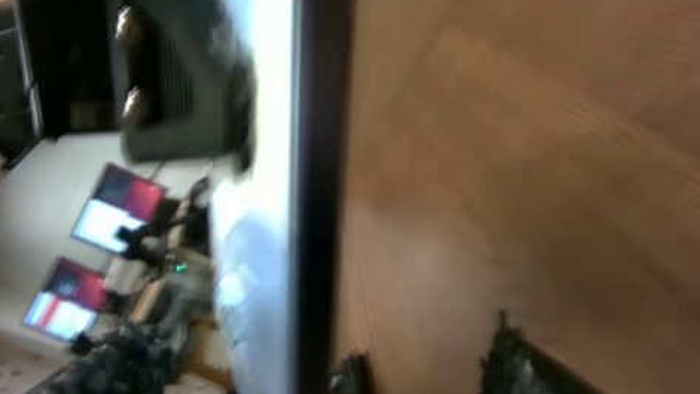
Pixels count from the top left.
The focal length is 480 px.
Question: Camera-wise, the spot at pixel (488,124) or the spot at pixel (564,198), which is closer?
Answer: spot at pixel (564,198)

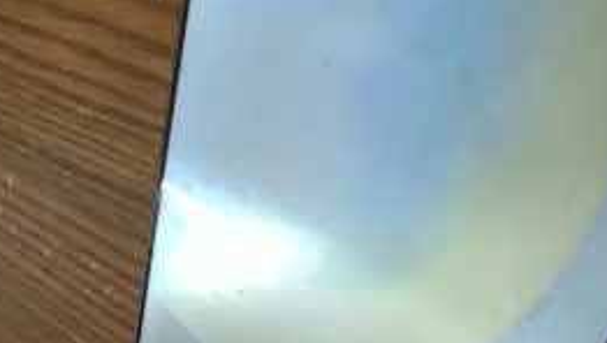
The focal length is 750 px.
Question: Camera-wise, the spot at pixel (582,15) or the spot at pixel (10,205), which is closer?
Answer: spot at pixel (582,15)

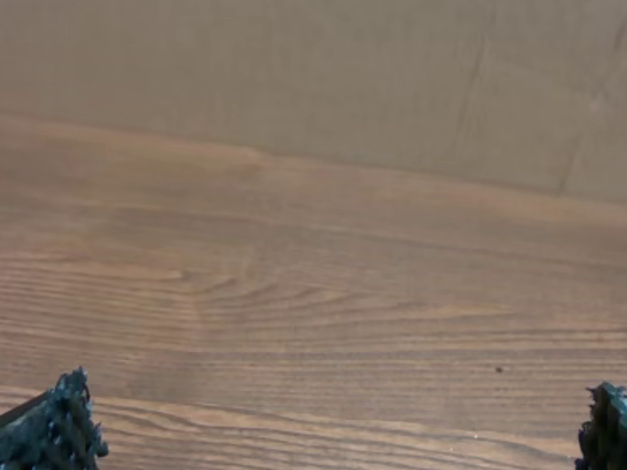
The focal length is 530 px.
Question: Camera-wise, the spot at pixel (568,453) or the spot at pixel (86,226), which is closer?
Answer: spot at pixel (568,453)

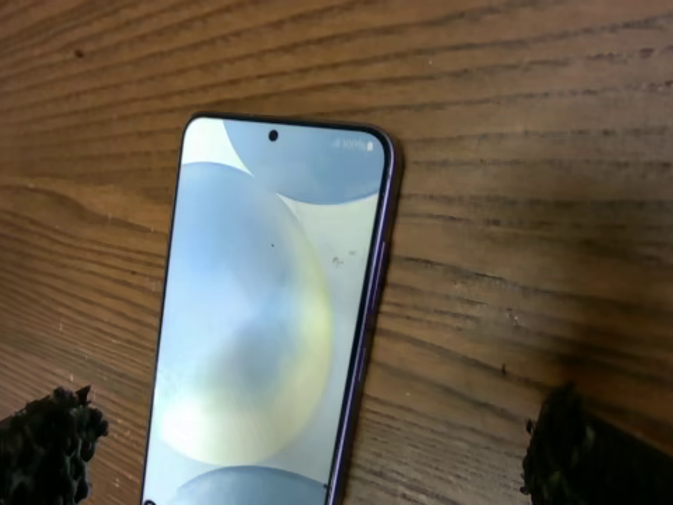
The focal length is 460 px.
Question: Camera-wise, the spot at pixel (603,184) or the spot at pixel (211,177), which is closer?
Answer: spot at pixel (603,184)

